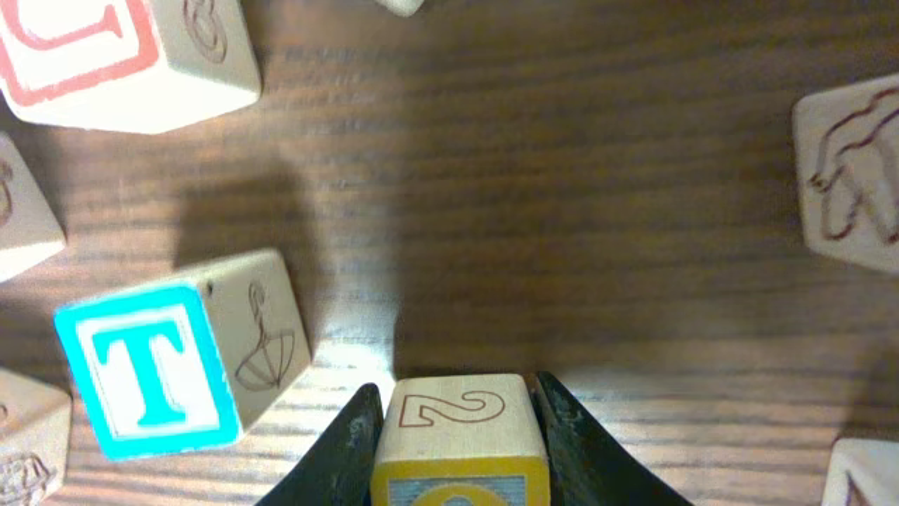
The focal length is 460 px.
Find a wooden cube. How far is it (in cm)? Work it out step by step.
Pixel: (460, 444)
Opposite edges: (381, 439), (541, 439)
Span in the image = 541 − 381 = 160 px
Physical span ≈ 2.7 cm
Depth = focal length × physical span ÷ span in the image = 460 × 2.7 ÷ 160 = 7.8 cm
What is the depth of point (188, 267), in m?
0.109
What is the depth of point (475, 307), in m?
0.101
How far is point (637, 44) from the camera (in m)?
0.087
